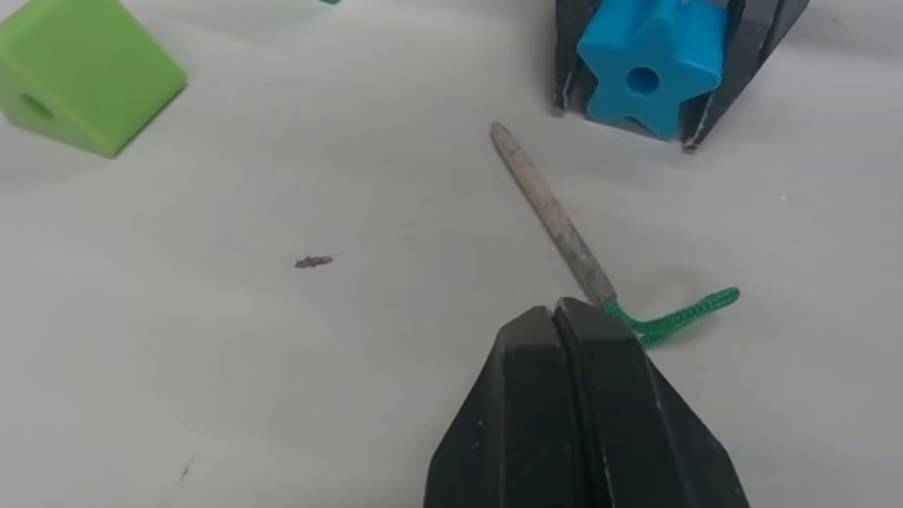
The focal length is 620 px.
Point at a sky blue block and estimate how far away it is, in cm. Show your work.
Location: (650, 46)
Edge pixels: (582, 39), (724, 49)
Span in the image = sqrt((724 - 582)**2 + (49 - 39)**2) = 142 px
Physical span ~ 3.2 cm
Depth = focal length * physical span / span in the image = 620 * 3.2 / 142 = 14.0 cm
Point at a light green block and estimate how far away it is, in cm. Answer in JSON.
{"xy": [88, 77], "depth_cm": 13.6}
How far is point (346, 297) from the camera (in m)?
0.127
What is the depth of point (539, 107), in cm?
16.0
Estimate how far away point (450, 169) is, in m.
0.147
